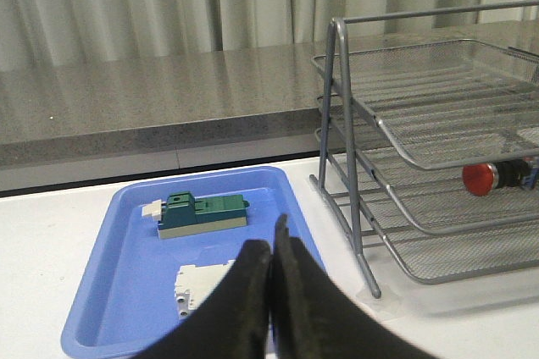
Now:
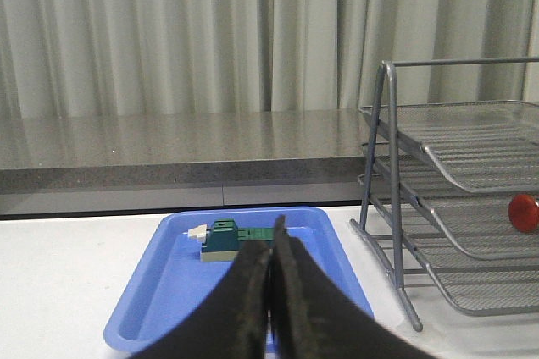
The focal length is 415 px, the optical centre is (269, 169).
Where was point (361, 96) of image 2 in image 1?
[316, 27]
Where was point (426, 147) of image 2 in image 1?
[380, 121]
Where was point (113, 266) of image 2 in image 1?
[67, 251]
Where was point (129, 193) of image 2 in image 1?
[75, 165]
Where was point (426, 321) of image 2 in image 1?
[384, 284]
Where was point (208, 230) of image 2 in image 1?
[163, 205]
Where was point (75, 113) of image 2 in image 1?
[5, 67]
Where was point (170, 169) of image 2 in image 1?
[116, 137]
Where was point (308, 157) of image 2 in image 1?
[263, 111]
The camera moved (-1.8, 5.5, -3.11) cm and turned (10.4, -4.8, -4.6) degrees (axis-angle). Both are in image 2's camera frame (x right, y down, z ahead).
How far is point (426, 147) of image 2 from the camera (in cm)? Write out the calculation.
Match in image 1: (380, 121)
Lens distortion: small
Without the rotation = (380, 121) rotated by (-10.4, 4.8, 4.6) degrees = (418, 207)
Parallax in y = 207 - 147 = 60 px
Pixels from centre = 207 - 169 = 38 px
Depth = (focal length * move down - pixels from centre * move ahead) / parallax = (415 * 5.5 - 38 * (-3.11)) / 60 = (2282.5 - (-118.18)) / 60 = 2400.68 / 60 = 40.0 cm
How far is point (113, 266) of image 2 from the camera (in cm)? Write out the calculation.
Match in image 1: (67, 251)
Lens distortion: small
Without the rotation = (67, 251) rotated by (-10.4, 4.8, 4.6) degrees = (91, 313)
Parallax in y = 313 - 266 = 47 px
Pixels from centre = 313 - 169 = 144 px
Depth = (focal length * move down - pixels from centre * move ahead) / parallax = (415 * 5.5 - 144 * (-3.11)) / 47 = (2282.5 - (-447.84)) / 47 = 2730.34 / 47 = 58.1 cm
